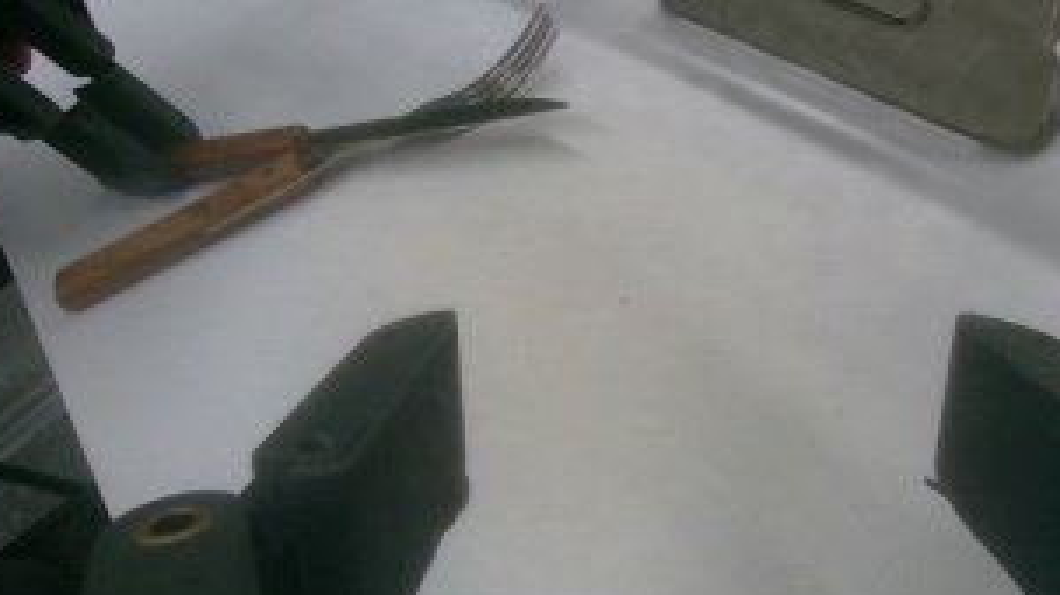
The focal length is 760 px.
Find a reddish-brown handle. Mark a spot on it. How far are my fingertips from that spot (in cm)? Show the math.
Where the fingertips would meet: pixel (692, 353), depth ~ 11.2 cm
Reddish-brown handle: pixel (197, 225), depth ~ 26.9 cm
Ahead = object depth - fingertip depth = 26.9 - 11.2 = 15.7 cm
Right of the fingertips ~ -16.3 cm
Down from the fingertips ~ -3.6 cm
Distance = sqrt(ahead**2 + right**2 + down**2) = sqrt(15.7**2 + (-16.3)**2 + (-3.6)**2) = 22.9 cm
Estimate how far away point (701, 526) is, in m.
0.17
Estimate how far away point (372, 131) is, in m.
0.27
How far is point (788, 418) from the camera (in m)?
0.18
